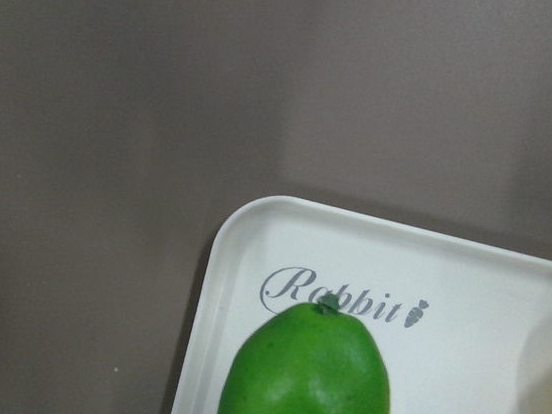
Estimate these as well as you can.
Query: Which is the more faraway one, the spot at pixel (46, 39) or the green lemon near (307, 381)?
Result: the spot at pixel (46, 39)
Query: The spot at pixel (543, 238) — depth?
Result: roughly 9.9 inches
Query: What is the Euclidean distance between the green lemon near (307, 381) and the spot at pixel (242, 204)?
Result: roughly 5.0 inches
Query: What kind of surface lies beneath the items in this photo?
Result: The items rest on a plain, dark greyish-brown surface.
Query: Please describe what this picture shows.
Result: The picture shows a green fruit on a white tray printed with the word "Rabbit" and a small carrot design, set on a plain dark surface.
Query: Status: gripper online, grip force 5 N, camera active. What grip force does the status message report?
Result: The reported grip force is 5 N.
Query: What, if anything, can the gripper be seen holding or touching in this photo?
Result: No gripper is visible in the photo, and nothing is seen being held.
